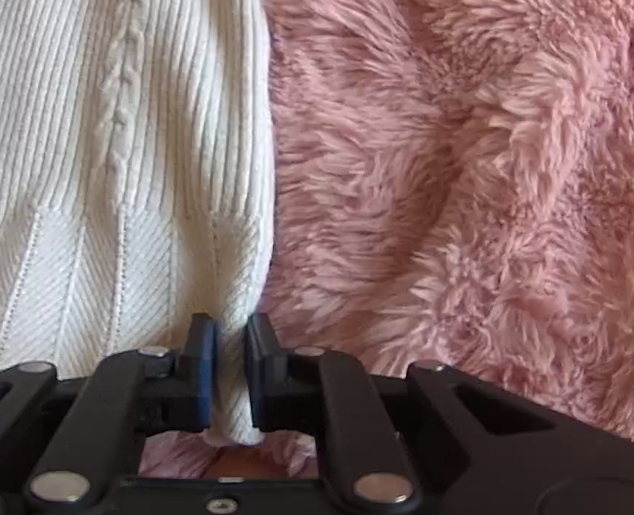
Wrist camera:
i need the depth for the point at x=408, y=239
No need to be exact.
approx. 0.17 metres

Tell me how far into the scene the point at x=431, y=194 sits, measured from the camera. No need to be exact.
approx. 0.17 metres

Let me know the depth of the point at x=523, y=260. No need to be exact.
approx. 0.16 metres

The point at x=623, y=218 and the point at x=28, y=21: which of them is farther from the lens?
the point at x=28, y=21

